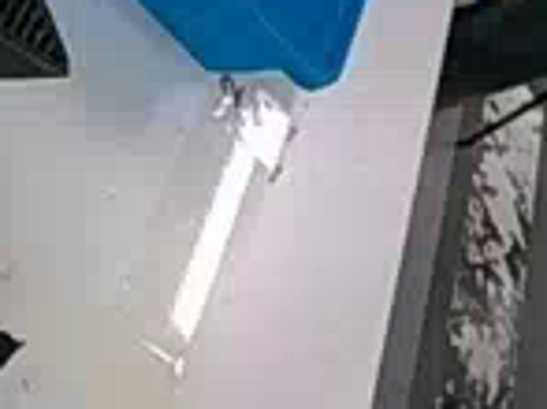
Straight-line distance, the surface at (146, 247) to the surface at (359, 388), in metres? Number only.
0.189
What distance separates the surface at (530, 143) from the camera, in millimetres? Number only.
2935
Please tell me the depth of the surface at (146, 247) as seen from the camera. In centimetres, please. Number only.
41.7
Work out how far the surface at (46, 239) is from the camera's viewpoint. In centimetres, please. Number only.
37.4
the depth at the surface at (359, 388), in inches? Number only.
20.6
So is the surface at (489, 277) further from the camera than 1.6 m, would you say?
Yes.
